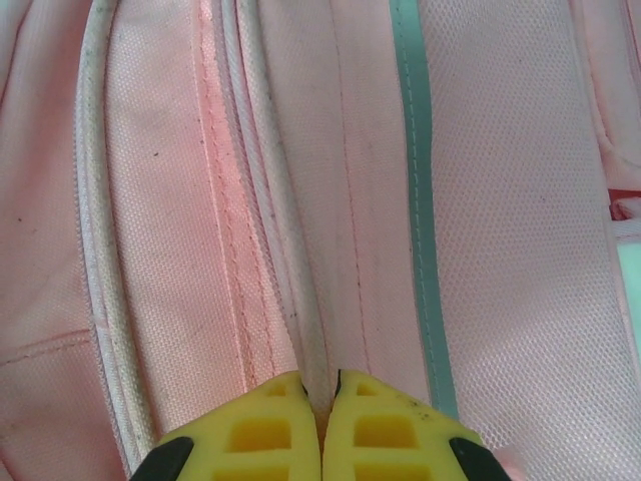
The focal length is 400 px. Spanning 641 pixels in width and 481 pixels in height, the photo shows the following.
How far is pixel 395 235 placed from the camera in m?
0.12

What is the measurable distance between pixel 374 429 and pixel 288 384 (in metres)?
0.02

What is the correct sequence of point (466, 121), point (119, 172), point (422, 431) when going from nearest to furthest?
point (422, 431) → point (119, 172) → point (466, 121)

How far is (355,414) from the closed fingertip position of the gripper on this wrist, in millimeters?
25

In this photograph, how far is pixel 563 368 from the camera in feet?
0.38

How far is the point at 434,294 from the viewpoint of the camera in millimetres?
119

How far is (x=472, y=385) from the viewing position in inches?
4.63

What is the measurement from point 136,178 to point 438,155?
0.289 ft

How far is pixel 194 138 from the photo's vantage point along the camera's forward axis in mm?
105

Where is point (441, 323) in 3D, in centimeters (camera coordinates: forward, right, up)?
(11.9, 3.6, -2.4)

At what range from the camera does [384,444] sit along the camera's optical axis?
0.07 meters

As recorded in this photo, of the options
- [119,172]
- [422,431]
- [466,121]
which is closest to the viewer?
[422,431]

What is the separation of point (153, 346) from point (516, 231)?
0.361 feet

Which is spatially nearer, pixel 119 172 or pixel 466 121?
pixel 119 172

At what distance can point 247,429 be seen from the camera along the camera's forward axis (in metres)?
0.07

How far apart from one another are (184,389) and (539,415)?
101 millimetres

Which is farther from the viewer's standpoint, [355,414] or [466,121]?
[466,121]

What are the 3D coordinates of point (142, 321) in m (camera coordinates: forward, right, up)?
(0.099, -0.045, -0.019)

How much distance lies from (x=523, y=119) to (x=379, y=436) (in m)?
0.11

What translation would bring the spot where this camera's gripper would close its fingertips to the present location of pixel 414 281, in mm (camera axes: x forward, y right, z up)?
(26, 28, 24)

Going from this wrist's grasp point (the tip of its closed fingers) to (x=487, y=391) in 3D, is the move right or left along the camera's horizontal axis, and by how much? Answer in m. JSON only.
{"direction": "right", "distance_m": 0.049}

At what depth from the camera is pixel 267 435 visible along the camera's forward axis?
70 millimetres

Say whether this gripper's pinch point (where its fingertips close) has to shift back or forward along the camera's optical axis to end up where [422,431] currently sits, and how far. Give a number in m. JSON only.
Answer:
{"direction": "back", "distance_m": 0.029}

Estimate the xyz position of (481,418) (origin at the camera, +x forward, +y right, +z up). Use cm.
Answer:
(11.7, 4.8, -5.2)

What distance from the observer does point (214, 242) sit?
0.340 feet

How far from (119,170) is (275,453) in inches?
3.24

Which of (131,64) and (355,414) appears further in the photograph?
(131,64)
